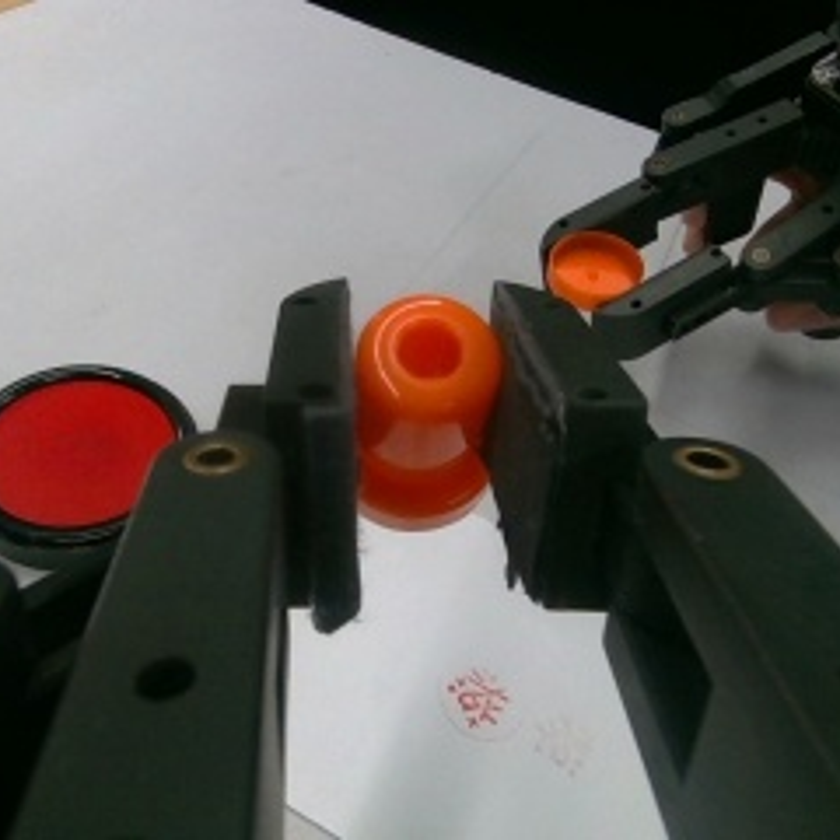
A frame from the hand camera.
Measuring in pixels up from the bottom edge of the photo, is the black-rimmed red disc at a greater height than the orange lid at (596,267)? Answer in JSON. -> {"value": "no"}
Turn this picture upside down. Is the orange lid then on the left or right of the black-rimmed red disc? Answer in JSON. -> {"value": "left"}
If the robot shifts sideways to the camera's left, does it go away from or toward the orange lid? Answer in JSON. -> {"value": "away from"}
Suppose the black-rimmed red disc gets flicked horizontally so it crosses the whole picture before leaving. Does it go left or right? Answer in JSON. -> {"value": "right"}
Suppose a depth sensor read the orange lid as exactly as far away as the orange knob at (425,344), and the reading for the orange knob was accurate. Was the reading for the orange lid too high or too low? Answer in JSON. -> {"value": "too low"}
